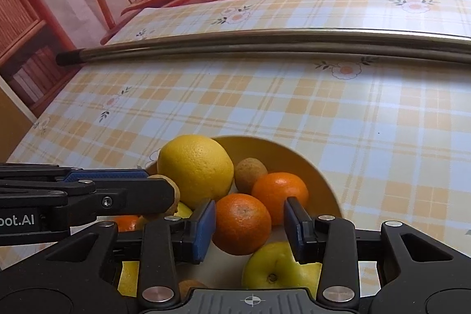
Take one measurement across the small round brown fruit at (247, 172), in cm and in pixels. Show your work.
Physical size ≈ 2.6 cm
Endpoints: (236, 187), (259, 160)
Size in pixels = √((259 − 236)² + (187 − 160)²) = 35 px
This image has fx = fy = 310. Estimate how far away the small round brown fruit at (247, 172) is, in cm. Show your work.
Depth = focal length × physical size ÷ size in pixels = 310 × 2.6 ÷ 35 = 23.0 cm
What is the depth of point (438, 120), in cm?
22.5
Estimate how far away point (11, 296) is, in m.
0.04
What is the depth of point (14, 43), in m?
0.57
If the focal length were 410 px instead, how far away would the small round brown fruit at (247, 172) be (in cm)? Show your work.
Depth = focal length × physical size ÷ size in pixels = 410 × 2.6 ÷ 35 = 30.5 cm
